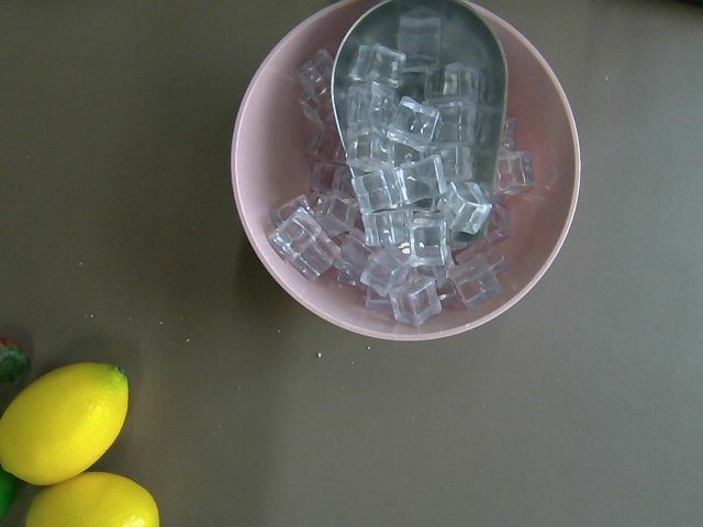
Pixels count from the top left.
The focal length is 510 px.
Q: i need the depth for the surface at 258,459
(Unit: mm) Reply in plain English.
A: The surface at 258,459 appears at a camera distance of 375 mm.
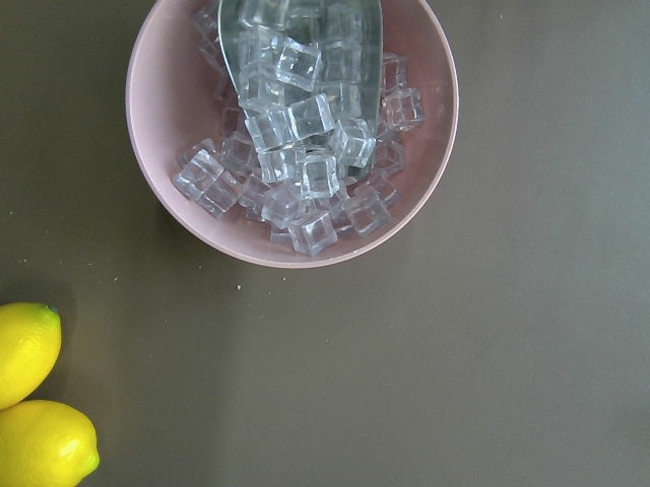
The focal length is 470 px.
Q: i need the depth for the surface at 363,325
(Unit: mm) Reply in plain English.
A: The surface at 363,325 appears at a camera distance of 382 mm.
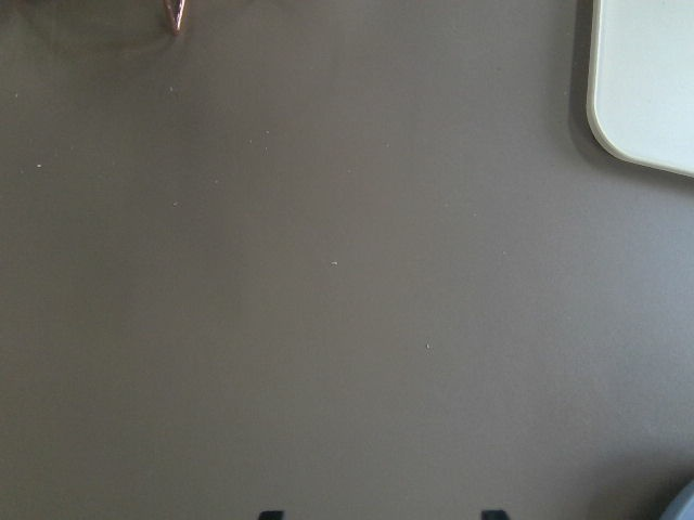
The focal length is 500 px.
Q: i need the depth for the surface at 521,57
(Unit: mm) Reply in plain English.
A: The surface at 521,57 appears at a camera distance of 338 mm.
